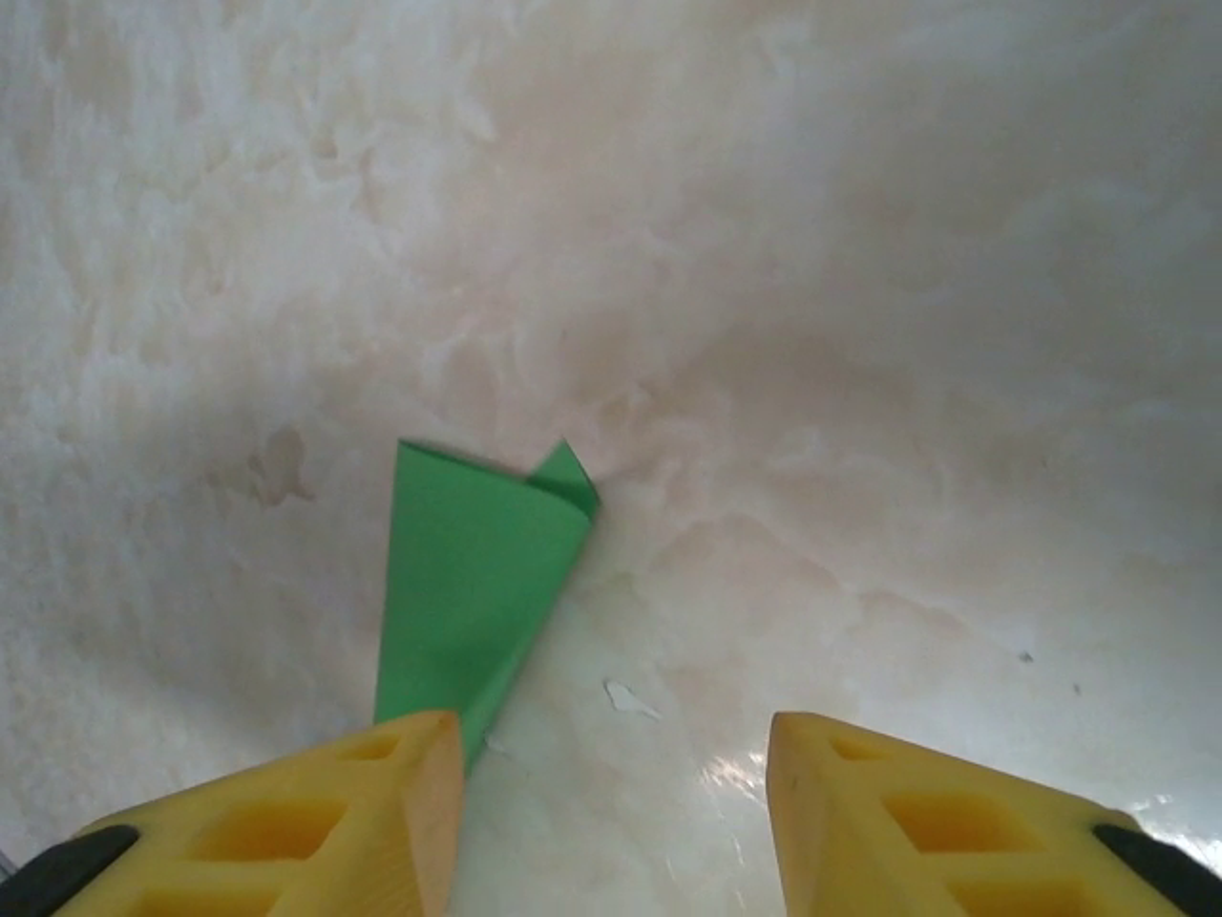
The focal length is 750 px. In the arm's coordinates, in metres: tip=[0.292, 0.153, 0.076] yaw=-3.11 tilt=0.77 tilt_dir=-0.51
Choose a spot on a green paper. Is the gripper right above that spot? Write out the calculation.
Green paper: pixel (485, 543)
Spot straight below the gripper: (832, 626)
Offset right in the image ≈ -0.096 m
Offset up in the image ≈ 0.005 m
Image right, in the arm's axes = (cos(yaw), sin(yaw)) = (cos(-3.11), sin(-3.11)) = (-1.000, -0.032)
Image up, in the arm's axes = (-sin(yaw), cos(yaw)) = (0.032, -1.000)
Move = offset right * image right + offset up * image up = -0.096 * (-1.000, -0.032) + 0.005 * (0.032, -1.000) = (0.096, -0.002) m
New position = tip + move = (0.292, 0.153) + (0.096, -0.002) = (0.388, 0.151) m
Distance to move = sqrt(0.096^2 + (-0.002)^2) = 0.096 m
Lined up (within 0.02 m)? 0.096 >= 0.02, so no
